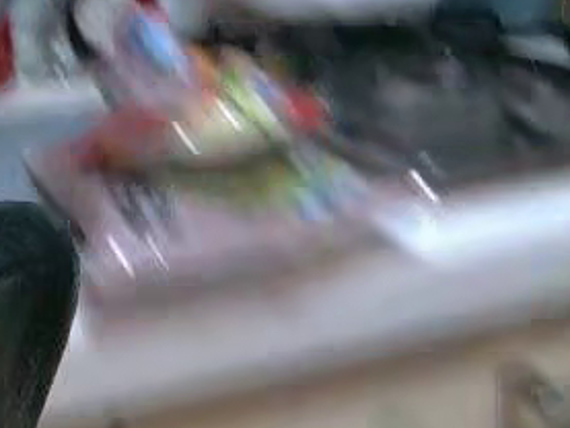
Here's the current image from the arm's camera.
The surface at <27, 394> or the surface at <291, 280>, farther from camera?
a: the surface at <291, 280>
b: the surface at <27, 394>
a: the surface at <291, 280>

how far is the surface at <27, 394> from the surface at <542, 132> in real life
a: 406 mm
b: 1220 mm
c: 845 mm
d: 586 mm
a: 406 mm

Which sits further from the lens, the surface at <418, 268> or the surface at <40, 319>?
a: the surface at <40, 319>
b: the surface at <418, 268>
b: the surface at <418, 268>

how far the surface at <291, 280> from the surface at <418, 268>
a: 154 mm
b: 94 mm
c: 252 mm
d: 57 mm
d: 57 mm

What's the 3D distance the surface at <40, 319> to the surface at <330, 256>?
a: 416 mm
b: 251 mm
b: 251 mm

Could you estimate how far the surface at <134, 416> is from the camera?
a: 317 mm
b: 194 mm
a: 317 mm

